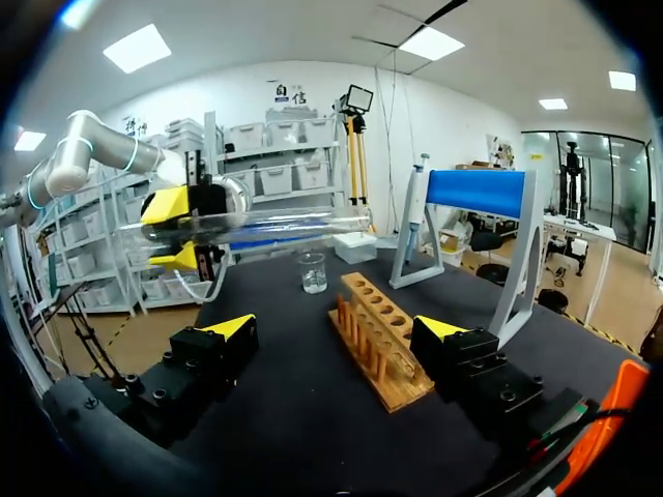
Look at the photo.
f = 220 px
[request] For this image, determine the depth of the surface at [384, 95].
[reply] approx. 2404 mm
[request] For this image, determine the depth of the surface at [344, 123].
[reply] approx. 1880 mm
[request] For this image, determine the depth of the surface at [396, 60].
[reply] approx. 2040 mm
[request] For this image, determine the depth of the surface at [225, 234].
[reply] approx. 124 mm
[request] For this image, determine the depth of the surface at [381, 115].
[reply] approx. 2457 mm
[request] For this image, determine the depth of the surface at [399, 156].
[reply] approx. 2681 mm
